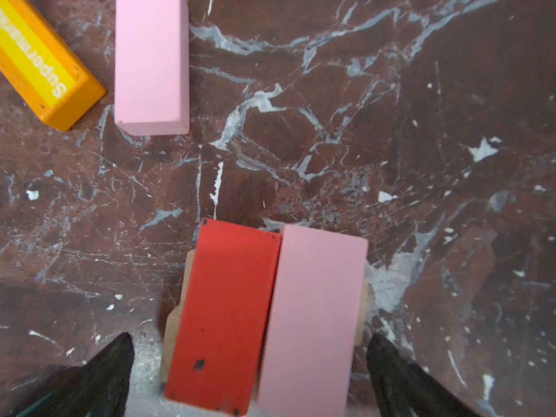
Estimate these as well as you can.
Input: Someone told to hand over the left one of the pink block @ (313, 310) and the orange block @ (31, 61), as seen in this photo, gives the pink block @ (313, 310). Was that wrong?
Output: yes
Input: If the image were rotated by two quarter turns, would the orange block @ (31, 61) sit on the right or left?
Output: right
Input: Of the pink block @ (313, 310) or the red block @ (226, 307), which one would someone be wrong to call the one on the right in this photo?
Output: the red block
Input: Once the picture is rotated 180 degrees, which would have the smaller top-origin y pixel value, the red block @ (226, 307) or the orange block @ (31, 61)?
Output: the red block
